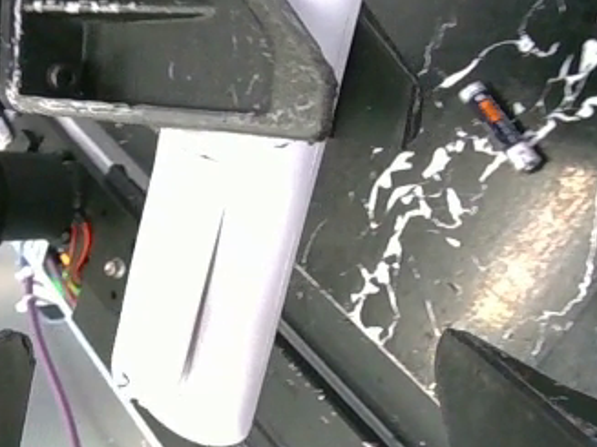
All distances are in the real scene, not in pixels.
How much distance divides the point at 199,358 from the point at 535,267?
6.94 inches

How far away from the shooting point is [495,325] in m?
0.307

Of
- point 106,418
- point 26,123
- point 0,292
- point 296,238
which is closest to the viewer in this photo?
point 296,238

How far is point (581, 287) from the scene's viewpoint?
284 millimetres

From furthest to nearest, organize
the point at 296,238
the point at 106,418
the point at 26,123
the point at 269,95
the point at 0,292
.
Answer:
the point at 0,292, the point at 26,123, the point at 106,418, the point at 296,238, the point at 269,95

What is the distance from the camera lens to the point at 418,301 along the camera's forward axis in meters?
0.331

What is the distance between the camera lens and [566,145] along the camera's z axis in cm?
28.7

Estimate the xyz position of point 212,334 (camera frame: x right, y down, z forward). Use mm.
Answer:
(-20, 26, 163)

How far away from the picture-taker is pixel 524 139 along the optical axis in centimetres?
29.6

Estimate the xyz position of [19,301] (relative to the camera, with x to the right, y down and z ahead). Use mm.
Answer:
(-232, 65, 574)

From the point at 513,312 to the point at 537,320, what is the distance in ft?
0.033

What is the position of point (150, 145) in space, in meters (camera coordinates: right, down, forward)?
(-0.097, -0.051, 0.465)

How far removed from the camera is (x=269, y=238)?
0.509ft

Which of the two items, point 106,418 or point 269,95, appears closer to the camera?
point 269,95

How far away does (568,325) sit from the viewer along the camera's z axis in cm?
28.7

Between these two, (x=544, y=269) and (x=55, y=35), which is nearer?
(x=55, y=35)

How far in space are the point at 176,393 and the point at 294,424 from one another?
221 mm

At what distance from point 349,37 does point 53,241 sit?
1.346 ft

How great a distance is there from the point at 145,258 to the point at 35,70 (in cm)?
5.1

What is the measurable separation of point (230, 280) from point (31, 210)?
0.347 m

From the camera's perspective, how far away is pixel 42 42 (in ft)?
0.530

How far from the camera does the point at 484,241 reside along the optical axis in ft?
1.017

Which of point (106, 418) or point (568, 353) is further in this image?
point (106, 418)
